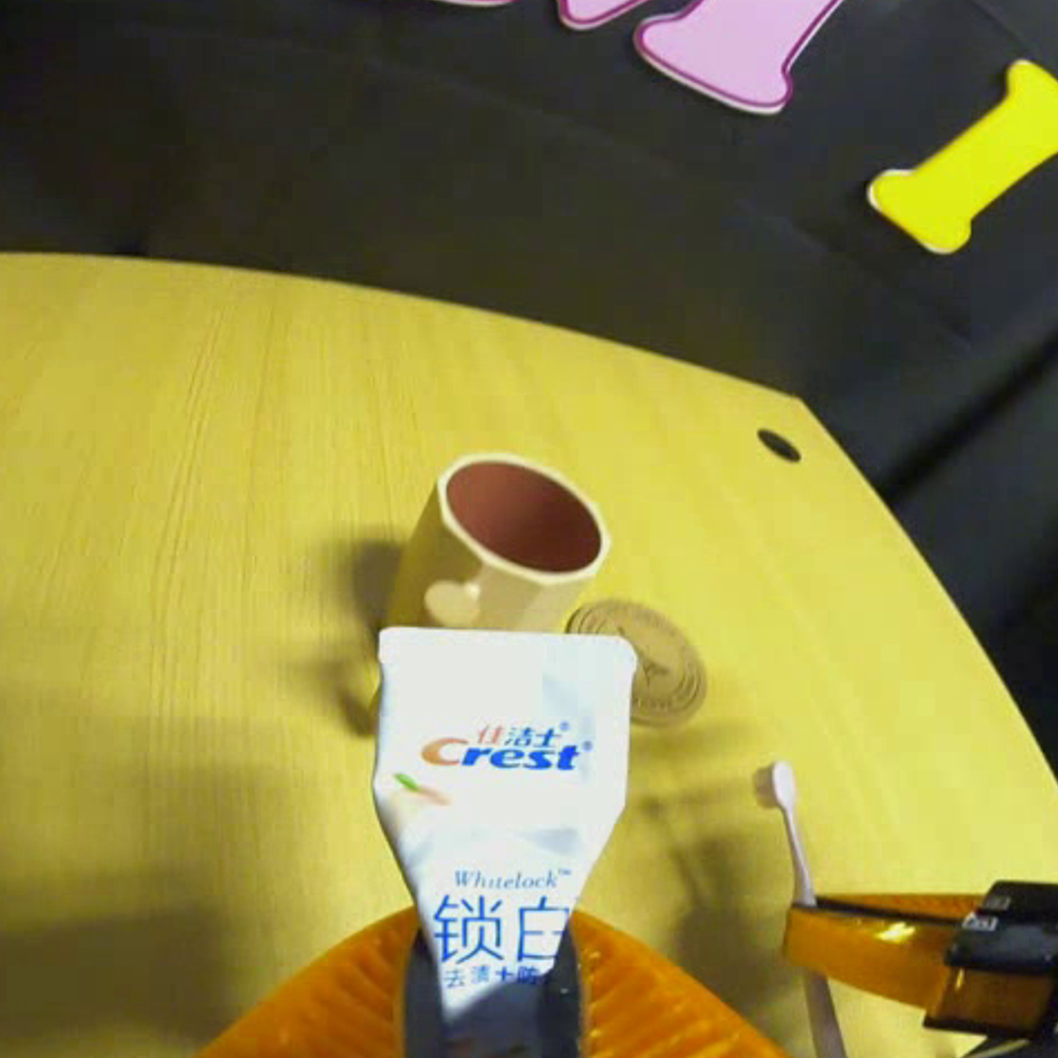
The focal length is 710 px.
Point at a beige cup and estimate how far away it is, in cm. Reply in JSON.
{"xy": [481, 565], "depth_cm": 27.0}
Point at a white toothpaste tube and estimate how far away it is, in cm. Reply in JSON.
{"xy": [501, 699], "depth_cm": 14.1}
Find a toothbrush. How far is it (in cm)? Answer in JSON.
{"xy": [820, 996], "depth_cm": 24.4}
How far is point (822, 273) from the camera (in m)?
0.588
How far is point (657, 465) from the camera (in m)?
0.560
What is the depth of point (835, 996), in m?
0.290
